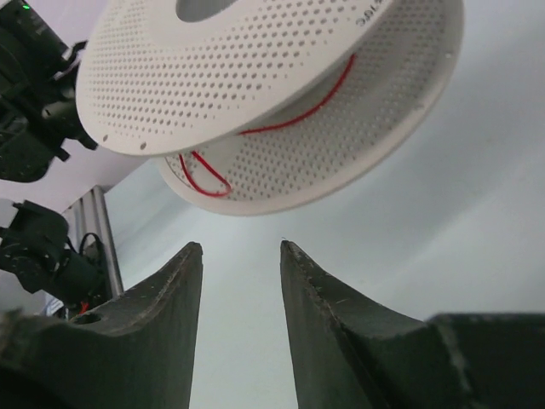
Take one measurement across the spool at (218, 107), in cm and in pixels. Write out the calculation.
Physical span ≈ 17.6 cm
Opposite edges: (78, 107), (431, 107)
Span in pixels = 431 − 78 = 353 px
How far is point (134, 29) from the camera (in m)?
0.20
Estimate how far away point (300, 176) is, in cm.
18.5
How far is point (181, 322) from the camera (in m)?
0.09
